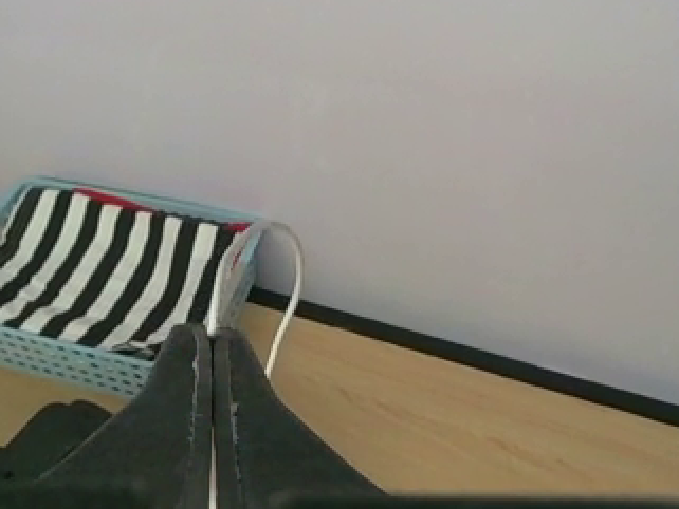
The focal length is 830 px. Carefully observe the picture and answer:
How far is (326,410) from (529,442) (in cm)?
18.0

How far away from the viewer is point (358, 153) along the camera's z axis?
0.736 meters

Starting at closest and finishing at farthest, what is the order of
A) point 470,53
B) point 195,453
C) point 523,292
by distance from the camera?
point 195,453, point 470,53, point 523,292

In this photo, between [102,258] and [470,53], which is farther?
[102,258]

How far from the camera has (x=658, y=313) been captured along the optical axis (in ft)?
2.433

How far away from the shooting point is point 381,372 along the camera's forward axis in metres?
0.809

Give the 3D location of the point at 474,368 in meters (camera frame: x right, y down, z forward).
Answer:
(0.126, 0.108, 0.810)

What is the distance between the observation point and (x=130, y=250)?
32.87 inches

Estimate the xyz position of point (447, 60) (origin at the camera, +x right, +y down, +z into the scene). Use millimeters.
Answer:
(80, -147, 643)

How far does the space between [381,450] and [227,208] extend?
0.938 ft

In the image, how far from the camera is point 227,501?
0.244 feet

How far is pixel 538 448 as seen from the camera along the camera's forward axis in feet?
2.458

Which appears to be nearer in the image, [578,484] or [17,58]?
[578,484]

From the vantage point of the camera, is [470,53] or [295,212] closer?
[470,53]

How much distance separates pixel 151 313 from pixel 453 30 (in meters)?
0.385

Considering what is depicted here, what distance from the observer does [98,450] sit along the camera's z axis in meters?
0.087

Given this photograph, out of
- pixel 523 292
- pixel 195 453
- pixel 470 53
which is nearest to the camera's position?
pixel 195 453

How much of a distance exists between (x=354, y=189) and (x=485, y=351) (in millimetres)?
218

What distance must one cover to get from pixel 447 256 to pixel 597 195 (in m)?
0.154

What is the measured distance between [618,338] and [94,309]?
1.602 ft

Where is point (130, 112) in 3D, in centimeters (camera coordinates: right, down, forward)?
(-20.7, -14.0, 80.2)

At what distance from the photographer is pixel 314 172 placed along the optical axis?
0.771m

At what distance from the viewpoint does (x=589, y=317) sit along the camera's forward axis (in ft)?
2.541
